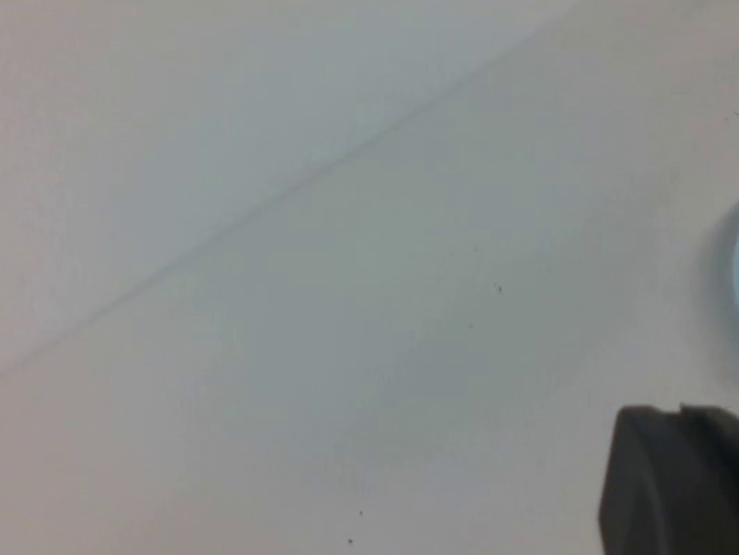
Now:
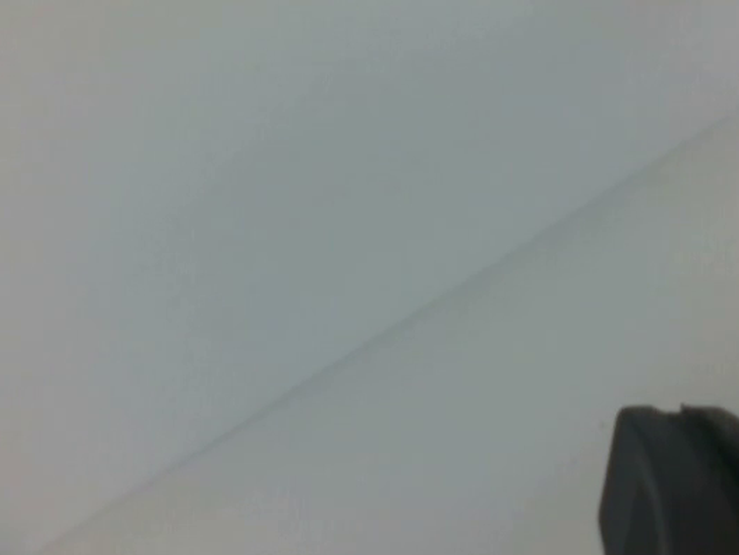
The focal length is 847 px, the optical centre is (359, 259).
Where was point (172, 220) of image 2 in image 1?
[47, 76]
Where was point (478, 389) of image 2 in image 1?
[378, 259]
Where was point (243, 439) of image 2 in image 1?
[136, 308]
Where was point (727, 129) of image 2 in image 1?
out of view
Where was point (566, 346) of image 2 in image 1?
[466, 216]
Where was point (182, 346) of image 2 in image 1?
[65, 213]
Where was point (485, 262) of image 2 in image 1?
[388, 127]
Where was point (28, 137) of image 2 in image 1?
out of view
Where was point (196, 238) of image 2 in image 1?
[75, 97]
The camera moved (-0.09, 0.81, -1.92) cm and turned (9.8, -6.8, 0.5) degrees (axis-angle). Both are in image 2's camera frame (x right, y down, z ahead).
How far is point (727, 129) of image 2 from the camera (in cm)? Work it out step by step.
Same point in image 1: out of view, so can't triangulate
Depth ≈ 63.4 cm
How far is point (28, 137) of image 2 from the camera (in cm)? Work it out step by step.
Same point in image 1: out of view, so can't triangulate
Depth ≈ 48.0 cm
